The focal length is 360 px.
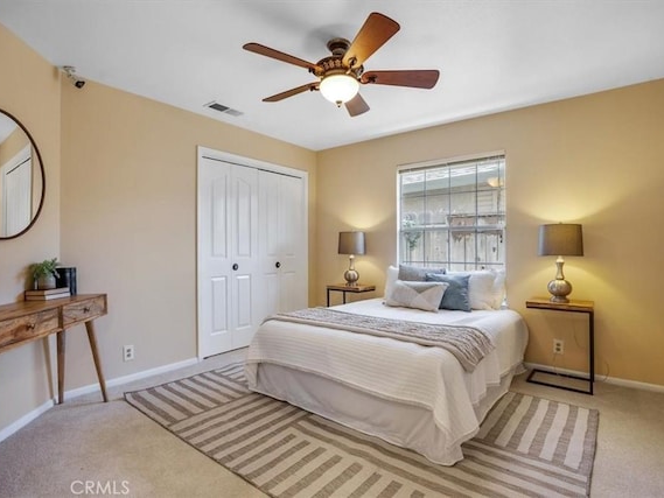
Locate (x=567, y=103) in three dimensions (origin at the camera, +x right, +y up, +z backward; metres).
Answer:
(2.14, 1.33, -3.35)

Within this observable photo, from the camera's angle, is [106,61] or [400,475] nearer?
[400,475]

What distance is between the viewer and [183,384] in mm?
3077

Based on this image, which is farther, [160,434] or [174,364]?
[174,364]

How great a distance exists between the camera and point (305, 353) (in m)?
2.55

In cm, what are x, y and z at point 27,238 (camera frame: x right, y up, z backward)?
(-209, 7, -243)

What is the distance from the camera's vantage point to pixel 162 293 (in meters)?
3.40

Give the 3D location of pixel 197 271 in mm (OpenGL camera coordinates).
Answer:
(-1381, -227, -3683)

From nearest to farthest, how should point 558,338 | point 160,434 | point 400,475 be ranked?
point 400,475, point 160,434, point 558,338

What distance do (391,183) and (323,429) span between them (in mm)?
3010

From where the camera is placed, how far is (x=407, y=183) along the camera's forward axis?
4.43 m

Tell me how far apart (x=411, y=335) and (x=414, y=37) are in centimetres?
194

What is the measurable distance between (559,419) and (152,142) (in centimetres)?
394

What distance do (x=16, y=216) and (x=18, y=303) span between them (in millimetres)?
576

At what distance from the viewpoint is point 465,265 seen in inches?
158

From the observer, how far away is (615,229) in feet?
10.3

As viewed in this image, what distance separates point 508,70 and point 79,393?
13.8 feet

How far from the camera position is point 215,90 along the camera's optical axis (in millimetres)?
3149

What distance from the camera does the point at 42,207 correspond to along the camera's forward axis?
2560 mm

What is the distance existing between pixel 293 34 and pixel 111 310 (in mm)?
2603

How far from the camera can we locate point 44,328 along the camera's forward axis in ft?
6.96

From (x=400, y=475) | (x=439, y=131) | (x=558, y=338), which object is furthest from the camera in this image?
(x=439, y=131)
